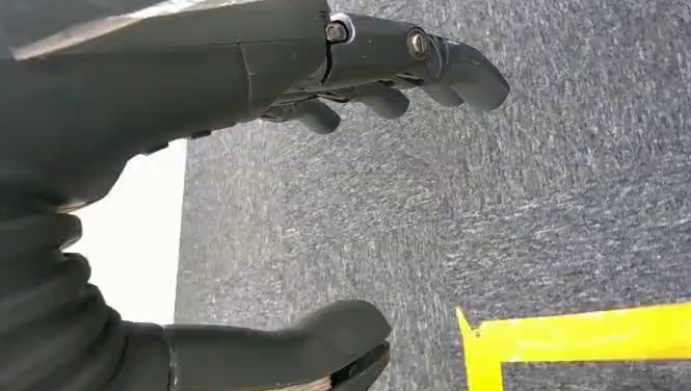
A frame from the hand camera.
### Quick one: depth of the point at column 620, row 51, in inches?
23.5 inches.

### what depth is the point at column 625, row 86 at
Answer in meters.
0.583 meters.

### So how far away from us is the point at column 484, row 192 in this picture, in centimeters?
72.6 centimeters.

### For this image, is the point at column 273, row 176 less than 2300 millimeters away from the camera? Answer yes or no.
Yes.

